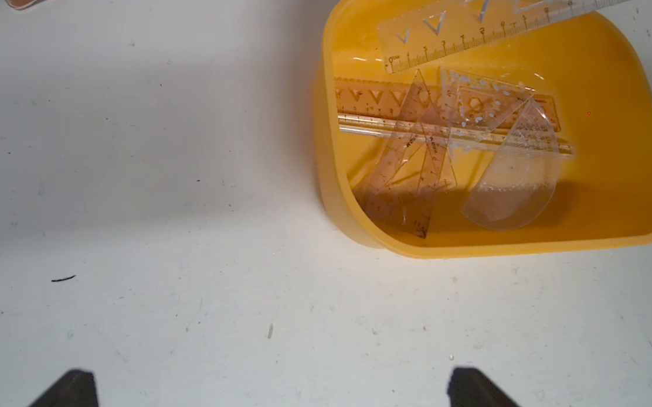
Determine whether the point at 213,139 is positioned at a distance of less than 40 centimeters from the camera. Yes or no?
Yes.

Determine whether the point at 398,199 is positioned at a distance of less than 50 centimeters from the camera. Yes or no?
Yes.

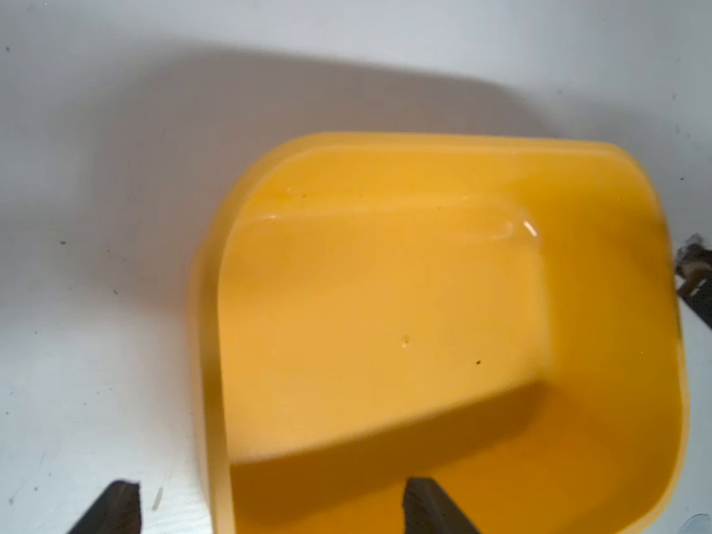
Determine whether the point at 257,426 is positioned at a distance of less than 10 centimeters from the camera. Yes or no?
No.

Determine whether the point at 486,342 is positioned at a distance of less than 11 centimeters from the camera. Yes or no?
No.

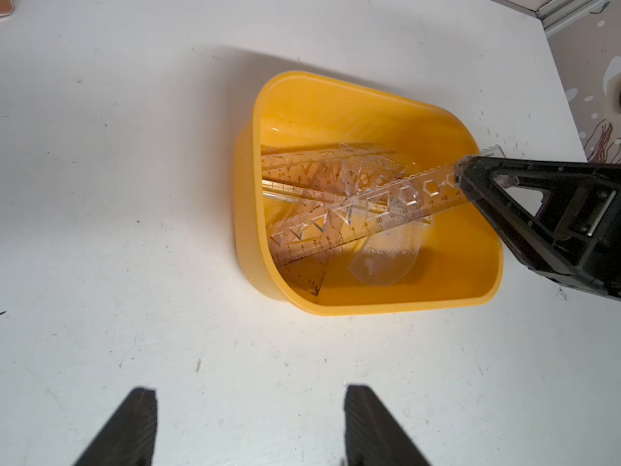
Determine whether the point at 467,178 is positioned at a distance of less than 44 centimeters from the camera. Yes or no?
Yes.

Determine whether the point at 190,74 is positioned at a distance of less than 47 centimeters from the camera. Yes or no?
Yes.

